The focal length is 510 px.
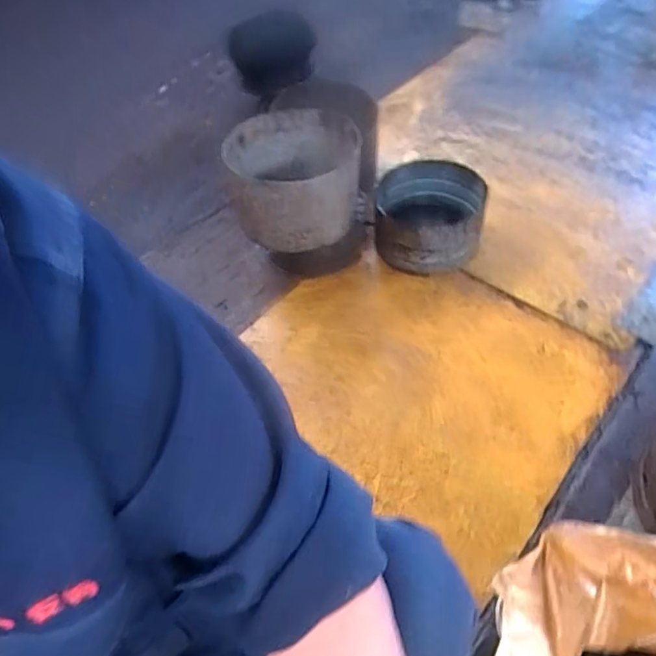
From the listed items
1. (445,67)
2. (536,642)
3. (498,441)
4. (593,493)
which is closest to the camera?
(536,642)

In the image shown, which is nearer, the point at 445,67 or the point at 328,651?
the point at 328,651

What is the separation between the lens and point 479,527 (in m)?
0.83

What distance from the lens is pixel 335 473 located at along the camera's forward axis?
1.118ft

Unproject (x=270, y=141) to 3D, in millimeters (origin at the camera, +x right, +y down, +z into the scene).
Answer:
(-137, -442, 1219)

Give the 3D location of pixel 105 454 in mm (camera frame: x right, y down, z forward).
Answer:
(-89, 51, 206)

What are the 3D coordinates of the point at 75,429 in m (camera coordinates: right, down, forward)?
(-0.095, 0.038, 0.192)

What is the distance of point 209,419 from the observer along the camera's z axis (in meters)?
0.25

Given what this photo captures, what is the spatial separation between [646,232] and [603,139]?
373 millimetres

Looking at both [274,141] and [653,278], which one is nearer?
[653,278]

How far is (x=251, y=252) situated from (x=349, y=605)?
1.06 meters

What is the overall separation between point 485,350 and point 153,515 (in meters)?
0.89

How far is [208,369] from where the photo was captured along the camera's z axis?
0.24m

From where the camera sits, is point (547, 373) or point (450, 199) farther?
point (450, 199)

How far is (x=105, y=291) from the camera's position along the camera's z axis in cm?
19.4

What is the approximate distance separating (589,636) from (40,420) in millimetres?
665

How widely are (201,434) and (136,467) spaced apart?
3.4 centimetres

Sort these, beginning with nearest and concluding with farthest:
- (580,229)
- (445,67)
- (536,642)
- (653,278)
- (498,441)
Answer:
(536,642) < (498,441) < (653,278) < (580,229) < (445,67)

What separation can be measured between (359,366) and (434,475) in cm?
27.6

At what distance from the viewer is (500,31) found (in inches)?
69.75

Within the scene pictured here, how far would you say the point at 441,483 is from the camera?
88.0 cm

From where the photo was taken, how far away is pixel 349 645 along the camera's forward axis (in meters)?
0.29

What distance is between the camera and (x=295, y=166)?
4.135 feet
